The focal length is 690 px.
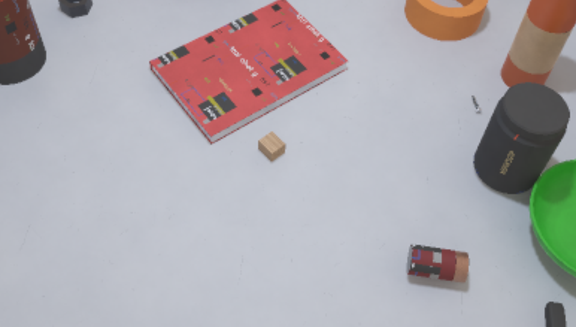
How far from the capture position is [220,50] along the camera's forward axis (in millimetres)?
918

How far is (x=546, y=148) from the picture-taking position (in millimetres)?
748

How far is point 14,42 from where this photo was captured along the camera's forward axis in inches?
33.12

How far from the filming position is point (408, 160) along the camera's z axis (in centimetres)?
85.2

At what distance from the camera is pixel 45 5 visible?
3.197 feet

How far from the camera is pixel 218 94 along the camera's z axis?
0.876 meters

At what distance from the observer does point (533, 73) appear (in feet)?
2.909
